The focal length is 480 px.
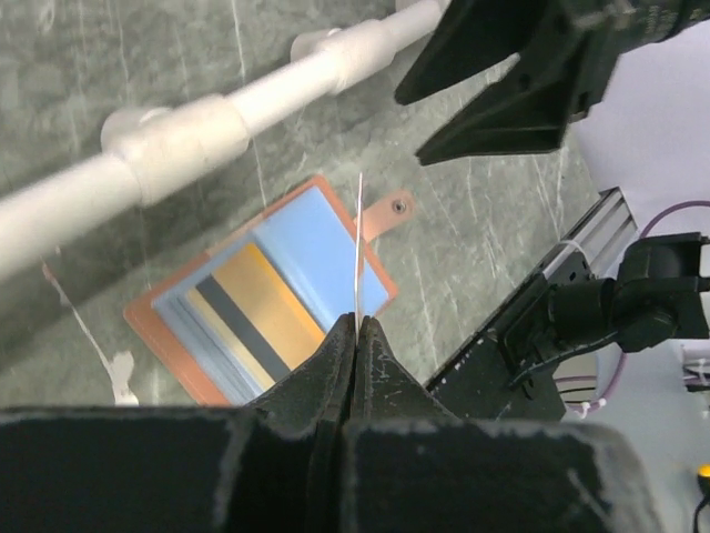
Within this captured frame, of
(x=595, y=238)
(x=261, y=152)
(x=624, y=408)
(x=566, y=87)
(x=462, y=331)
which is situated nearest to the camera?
(x=566, y=87)

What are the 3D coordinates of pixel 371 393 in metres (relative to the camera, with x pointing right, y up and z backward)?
(0.003, -0.023, -0.086)

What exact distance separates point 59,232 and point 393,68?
31.7cm

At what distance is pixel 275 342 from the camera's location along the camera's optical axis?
0.917 feet

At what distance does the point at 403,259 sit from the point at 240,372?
0.168 m

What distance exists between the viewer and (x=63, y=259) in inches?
9.55

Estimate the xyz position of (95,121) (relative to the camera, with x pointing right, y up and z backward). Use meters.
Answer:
(-0.139, 0.078, -0.265)

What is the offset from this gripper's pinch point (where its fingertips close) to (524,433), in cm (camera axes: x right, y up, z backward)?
(0.9, 0.7, 11.7)

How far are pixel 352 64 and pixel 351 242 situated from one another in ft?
0.383

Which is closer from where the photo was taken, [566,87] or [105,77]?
[566,87]

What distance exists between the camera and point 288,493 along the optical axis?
0.051 meters

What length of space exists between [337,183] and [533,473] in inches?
13.23

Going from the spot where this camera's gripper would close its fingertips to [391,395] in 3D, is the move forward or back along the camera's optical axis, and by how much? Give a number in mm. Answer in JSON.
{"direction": "back", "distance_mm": 65}

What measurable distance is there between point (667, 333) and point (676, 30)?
0.244 meters

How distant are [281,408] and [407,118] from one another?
37.9 cm

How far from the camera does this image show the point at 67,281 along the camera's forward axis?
24.1 cm

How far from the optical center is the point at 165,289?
0.876 feet

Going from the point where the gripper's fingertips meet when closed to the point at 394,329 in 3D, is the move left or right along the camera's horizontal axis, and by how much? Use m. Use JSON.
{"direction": "right", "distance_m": 0.028}

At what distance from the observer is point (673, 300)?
0.362m

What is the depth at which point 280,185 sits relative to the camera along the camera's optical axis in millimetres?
327

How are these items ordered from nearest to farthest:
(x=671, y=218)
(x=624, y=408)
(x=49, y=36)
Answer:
(x=49, y=36) → (x=624, y=408) → (x=671, y=218)

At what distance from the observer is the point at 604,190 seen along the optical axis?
0.675 meters

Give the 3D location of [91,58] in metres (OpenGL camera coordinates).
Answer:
(-0.145, 0.115, -0.271)

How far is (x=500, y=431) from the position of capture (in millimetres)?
33

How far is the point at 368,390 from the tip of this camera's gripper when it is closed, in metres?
0.062

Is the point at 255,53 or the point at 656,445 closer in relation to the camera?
the point at 255,53

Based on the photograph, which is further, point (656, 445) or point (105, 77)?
point (656, 445)
